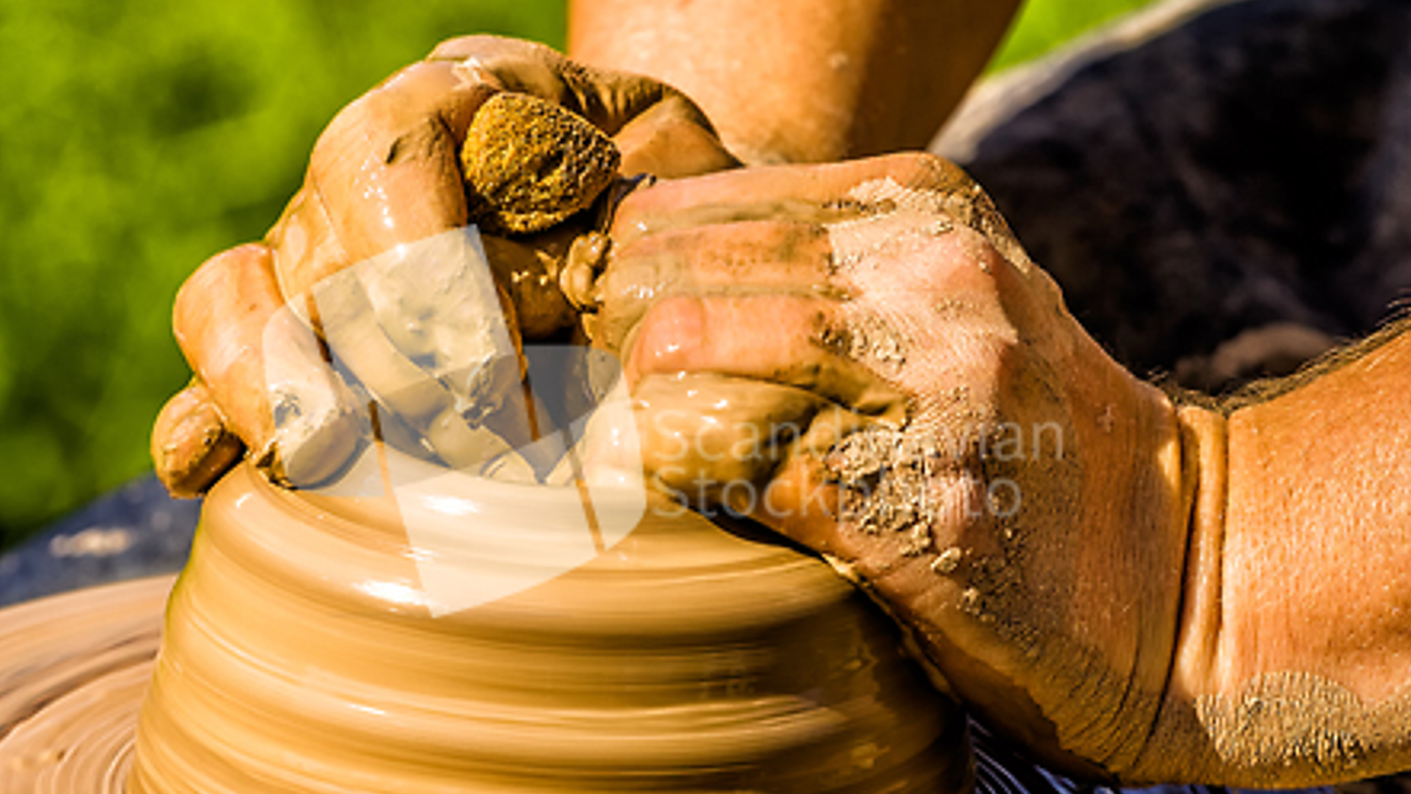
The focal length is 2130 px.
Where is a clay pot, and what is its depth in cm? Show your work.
Pixel: (539, 728)
Edges: (155, 677), (967, 779)
Size in the image = sqrt((967 - 155)^2 + (779 - 677)^2) = 818 px
Actual size: about 18.0 cm
Depth = focal length * actual size / size in the image = 2130 * 18.0 / 818 = 46.9 cm
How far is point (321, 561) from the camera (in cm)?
47.6
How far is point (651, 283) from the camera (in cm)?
49.1
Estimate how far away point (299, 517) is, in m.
0.49
